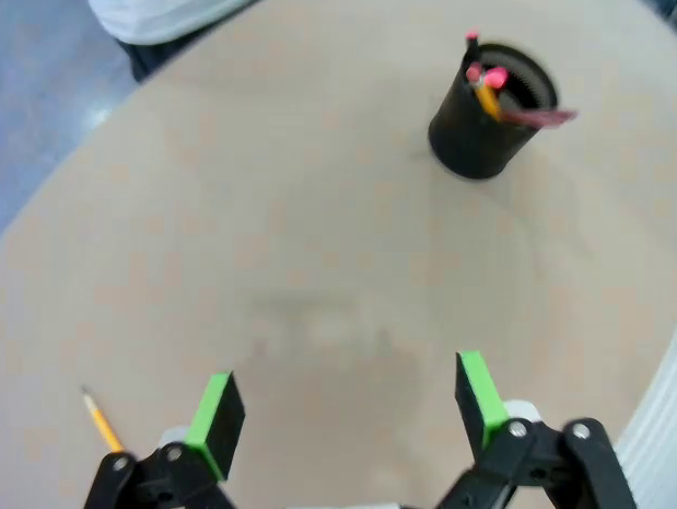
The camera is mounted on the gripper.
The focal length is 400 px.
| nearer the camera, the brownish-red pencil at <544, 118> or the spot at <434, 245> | brownish-red pencil at <544, 118> |
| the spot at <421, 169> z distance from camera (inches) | 13.6 |
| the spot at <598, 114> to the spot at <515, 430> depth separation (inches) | 11.1 |
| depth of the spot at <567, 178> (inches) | 13.9 |
